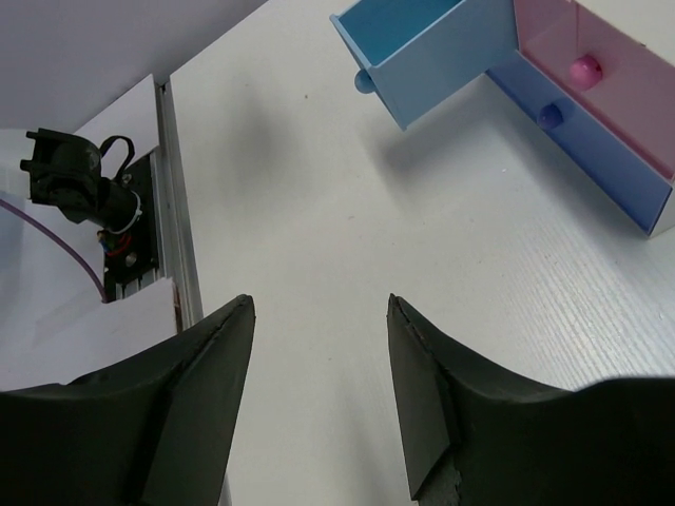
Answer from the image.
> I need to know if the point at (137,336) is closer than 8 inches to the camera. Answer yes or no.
no
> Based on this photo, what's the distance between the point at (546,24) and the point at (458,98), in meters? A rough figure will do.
0.17
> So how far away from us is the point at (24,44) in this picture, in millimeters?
647
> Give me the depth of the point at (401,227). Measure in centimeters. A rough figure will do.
40
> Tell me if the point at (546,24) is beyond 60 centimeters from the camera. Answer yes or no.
no
